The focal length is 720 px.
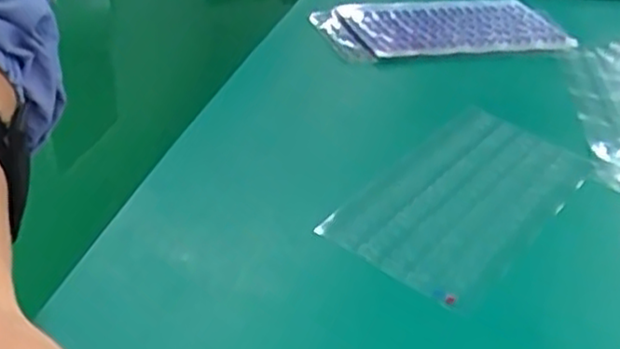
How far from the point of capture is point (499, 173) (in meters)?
0.320

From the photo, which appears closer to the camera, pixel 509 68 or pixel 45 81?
pixel 45 81

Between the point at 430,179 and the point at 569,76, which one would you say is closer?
the point at 430,179

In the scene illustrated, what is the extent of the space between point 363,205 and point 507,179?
65mm

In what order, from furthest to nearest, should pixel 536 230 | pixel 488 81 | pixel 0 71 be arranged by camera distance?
pixel 488 81, pixel 536 230, pixel 0 71

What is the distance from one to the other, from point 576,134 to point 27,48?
9.88 inches

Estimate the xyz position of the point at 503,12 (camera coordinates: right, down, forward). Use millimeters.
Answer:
(122, -102, 459)

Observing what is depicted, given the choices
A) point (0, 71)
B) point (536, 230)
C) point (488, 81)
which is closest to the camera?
point (0, 71)

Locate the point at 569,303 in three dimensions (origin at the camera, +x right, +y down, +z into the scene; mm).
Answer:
(93, 46, 265)

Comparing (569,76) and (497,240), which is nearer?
(497,240)

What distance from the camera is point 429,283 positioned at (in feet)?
0.859

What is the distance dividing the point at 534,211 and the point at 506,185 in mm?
19

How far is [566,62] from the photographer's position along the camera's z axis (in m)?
0.418

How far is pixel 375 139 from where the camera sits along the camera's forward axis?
348 mm

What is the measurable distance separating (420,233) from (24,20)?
17.1 cm

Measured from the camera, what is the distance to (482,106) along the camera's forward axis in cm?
36.2

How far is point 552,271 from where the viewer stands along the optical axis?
0.275 m

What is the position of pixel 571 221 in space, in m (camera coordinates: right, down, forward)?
(0.106, 0.019, 0.298)

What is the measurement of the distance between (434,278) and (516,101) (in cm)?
15.3

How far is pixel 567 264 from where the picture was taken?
0.915 ft

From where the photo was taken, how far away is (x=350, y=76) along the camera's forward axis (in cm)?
37.5

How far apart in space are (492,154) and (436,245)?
0.073 m

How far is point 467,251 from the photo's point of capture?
27.8 cm
